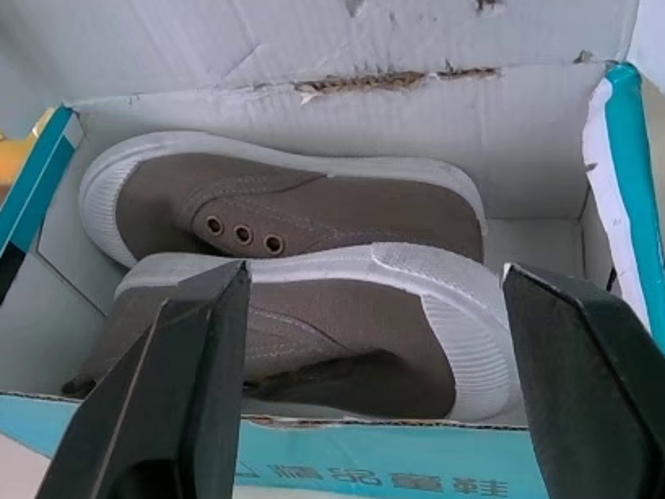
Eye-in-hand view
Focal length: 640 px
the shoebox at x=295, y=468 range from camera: 8.0 in
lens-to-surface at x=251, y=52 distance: 8.5 in
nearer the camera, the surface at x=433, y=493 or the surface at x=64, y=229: The surface at x=433, y=493
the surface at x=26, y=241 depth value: 9.1 in
